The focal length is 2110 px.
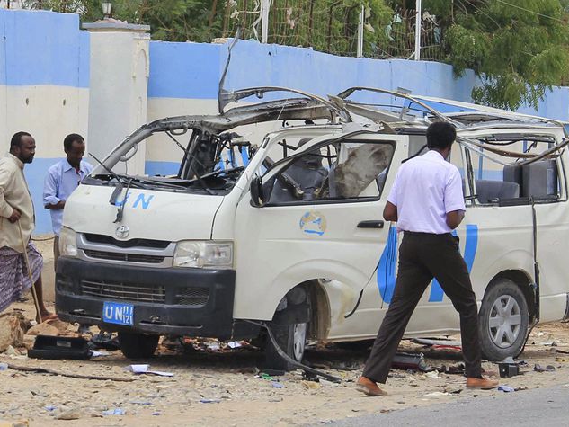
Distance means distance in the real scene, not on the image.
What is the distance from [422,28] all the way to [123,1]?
882cm

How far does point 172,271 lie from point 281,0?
17.6 metres

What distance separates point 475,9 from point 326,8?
6.66 m

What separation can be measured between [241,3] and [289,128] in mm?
16562

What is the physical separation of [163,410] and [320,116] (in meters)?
4.60

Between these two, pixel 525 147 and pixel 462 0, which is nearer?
pixel 525 147

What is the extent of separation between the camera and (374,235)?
51.8 feet

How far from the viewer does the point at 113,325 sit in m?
15.2

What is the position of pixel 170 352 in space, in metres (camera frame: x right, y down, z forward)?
(-0.94, 1.14, 17.32)

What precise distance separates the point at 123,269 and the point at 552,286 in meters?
4.70

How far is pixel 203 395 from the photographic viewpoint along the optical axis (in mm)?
13930

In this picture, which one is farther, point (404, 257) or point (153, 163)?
point (153, 163)

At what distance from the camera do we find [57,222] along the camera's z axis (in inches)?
756

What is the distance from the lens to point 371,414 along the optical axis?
12.9 meters

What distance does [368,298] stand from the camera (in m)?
15.8

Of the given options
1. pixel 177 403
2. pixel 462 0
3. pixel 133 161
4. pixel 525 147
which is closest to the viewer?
pixel 177 403

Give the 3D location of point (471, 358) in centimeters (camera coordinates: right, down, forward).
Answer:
(128, 99, 1446)

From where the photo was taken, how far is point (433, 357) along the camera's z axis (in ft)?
60.3

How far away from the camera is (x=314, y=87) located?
3126cm

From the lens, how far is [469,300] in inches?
562

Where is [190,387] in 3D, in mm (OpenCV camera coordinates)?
(-637, 1176, 14241)

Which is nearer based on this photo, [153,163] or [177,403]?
[177,403]

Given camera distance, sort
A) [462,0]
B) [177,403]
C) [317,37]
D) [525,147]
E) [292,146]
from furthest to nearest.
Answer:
1. [462,0]
2. [317,37]
3. [525,147]
4. [292,146]
5. [177,403]
